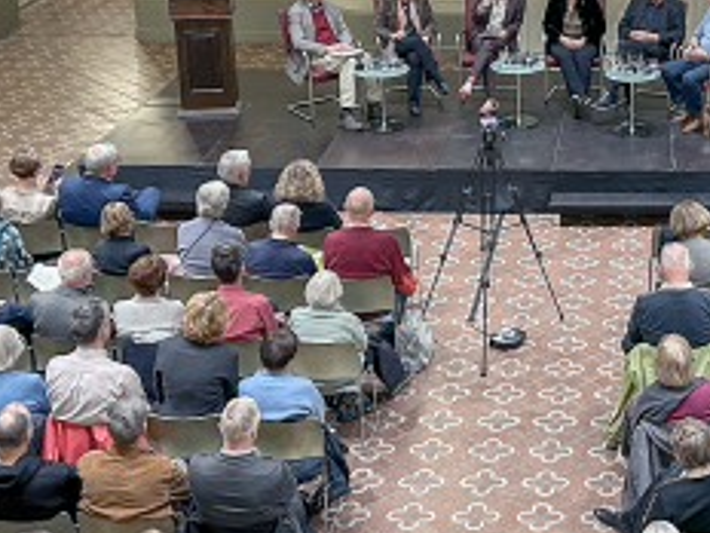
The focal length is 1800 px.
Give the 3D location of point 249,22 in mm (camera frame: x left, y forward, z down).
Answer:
(1020, 17734, -2373)

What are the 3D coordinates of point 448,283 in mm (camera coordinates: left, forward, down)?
(-593, 11454, 107)

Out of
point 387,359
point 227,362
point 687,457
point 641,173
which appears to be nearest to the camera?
point 687,457

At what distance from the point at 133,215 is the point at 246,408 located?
3398 mm

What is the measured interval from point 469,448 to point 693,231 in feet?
5.28

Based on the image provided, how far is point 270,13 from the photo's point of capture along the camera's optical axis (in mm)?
17662

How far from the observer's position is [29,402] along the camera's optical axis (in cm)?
797

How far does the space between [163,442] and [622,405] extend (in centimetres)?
223

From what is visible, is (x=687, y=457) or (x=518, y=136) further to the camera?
(x=518, y=136)

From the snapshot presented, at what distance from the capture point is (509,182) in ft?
39.5

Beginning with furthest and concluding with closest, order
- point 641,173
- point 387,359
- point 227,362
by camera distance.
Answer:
1. point 641,173
2. point 387,359
3. point 227,362

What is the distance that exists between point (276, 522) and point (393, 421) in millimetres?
2386

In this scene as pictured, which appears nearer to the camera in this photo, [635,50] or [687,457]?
[687,457]

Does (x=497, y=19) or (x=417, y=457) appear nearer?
(x=417, y=457)

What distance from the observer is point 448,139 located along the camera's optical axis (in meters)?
13.3

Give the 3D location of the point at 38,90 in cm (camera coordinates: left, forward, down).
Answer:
(275, 1615, -154)

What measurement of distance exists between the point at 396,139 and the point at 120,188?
10.5ft

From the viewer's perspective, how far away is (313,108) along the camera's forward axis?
45.8ft

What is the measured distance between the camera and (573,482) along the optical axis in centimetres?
884

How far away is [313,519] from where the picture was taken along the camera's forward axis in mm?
8668

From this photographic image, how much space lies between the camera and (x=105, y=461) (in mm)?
7278

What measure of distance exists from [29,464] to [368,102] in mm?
7154

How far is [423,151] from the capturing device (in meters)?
13.1
